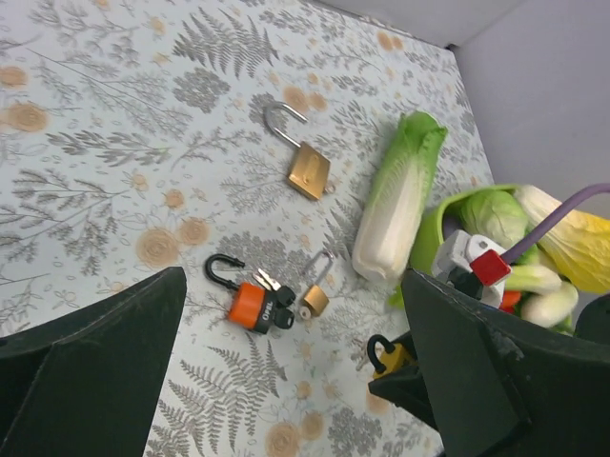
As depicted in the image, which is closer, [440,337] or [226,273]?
[440,337]

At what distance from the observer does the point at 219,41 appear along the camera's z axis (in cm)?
46.9

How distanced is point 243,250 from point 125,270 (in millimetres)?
124

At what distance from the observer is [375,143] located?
0.597 meters

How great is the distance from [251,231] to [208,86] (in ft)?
0.596

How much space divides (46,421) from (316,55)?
0.593 m

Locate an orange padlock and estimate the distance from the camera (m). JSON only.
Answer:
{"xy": [250, 307], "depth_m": 0.378}

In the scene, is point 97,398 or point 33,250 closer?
point 97,398

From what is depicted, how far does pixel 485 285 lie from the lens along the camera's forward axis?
0.248 meters

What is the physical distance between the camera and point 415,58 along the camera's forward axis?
73.8 cm

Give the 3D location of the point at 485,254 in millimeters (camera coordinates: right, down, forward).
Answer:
(131, 16, 258)

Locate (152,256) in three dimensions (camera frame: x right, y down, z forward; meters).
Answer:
(-0.139, 0.024, 0.357)

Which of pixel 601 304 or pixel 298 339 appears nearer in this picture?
pixel 601 304

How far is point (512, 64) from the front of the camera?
30.98 inches

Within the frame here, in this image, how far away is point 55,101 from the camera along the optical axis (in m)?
0.342

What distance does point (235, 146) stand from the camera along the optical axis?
0.444 metres

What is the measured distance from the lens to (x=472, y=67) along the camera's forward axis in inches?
33.55

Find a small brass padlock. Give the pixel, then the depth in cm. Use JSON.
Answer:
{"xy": [315, 300], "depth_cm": 43.9}

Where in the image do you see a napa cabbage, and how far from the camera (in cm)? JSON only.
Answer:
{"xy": [396, 205], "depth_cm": 48.2}
